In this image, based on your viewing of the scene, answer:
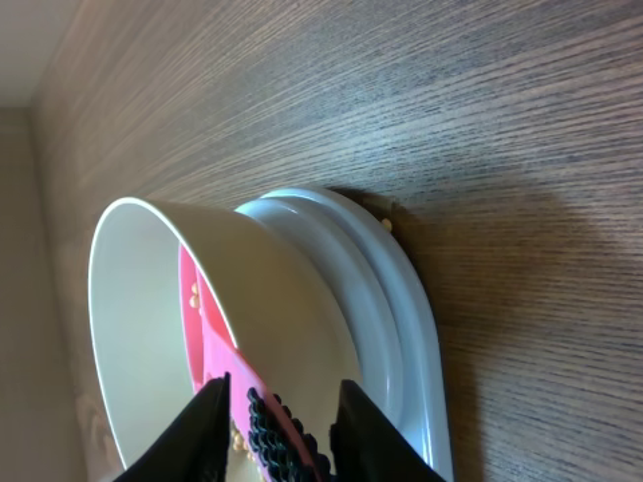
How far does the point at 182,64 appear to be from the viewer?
0.32 metres

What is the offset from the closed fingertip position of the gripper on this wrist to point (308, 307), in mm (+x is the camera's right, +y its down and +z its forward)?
(4, -11, 61)

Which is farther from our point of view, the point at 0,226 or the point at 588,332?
the point at 0,226

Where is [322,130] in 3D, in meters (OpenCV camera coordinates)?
(0.000, -0.058, 0.227)

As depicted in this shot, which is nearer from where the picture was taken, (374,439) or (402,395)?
(374,439)

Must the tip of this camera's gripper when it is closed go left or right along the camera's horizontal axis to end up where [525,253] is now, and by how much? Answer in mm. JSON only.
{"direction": "right", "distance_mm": 82}

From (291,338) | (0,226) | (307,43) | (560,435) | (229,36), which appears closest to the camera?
(291,338)

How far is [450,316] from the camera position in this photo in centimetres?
18.8

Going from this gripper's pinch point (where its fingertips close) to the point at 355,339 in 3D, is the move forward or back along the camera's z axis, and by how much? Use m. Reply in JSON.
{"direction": "forward", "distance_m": 0.078}

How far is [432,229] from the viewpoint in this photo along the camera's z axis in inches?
7.44

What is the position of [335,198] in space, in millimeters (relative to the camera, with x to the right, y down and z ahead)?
(6, -19, 202)

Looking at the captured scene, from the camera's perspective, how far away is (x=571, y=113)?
146 mm

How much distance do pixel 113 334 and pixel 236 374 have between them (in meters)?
0.15

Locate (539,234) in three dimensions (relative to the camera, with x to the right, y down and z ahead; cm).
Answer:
(7.6, -0.2, 15.8)

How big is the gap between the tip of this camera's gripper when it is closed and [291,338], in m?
0.05

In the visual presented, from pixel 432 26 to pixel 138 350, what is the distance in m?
0.22

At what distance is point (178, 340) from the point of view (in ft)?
0.83

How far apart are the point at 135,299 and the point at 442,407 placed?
0.546 ft

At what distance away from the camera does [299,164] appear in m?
0.24

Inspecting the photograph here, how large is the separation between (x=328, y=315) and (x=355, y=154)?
0.09 m

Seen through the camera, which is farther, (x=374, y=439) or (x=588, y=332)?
(x=588, y=332)

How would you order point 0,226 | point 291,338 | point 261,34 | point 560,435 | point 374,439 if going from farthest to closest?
1. point 0,226
2. point 261,34
3. point 560,435
4. point 291,338
5. point 374,439

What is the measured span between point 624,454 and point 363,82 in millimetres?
172

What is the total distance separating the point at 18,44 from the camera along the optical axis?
1.767 feet

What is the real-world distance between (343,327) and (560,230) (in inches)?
3.24

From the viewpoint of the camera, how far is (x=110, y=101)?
44.5cm

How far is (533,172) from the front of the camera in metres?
0.16
